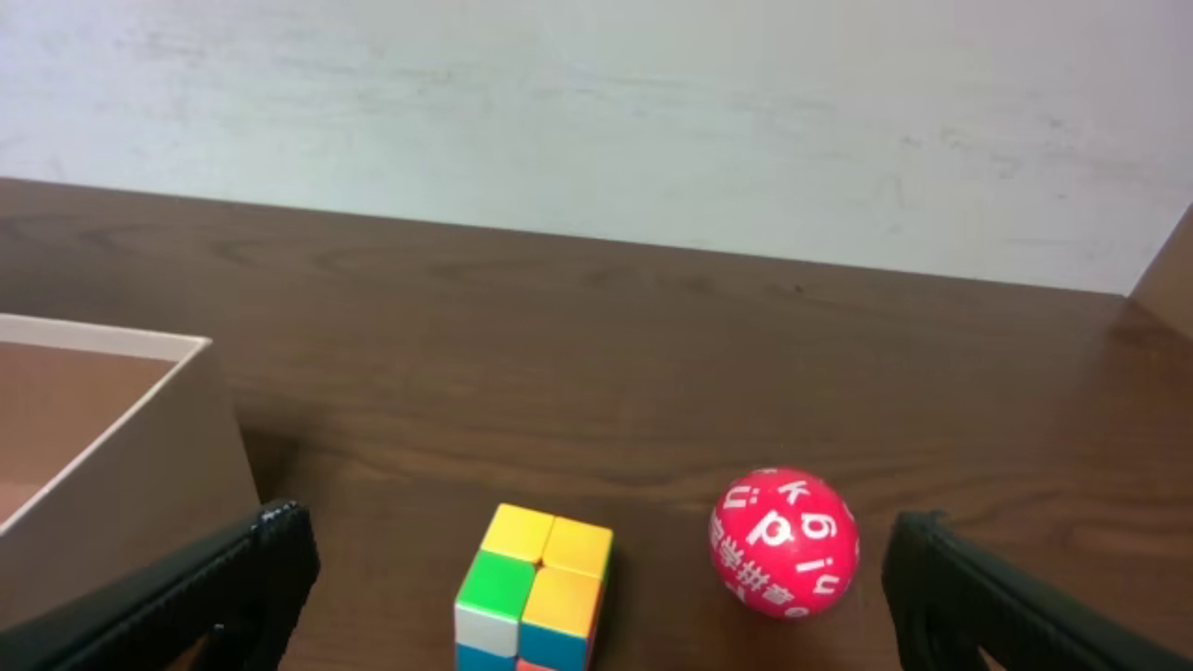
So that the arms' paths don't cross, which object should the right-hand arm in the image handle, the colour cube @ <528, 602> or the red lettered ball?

the red lettered ball

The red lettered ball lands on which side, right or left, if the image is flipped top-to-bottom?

right

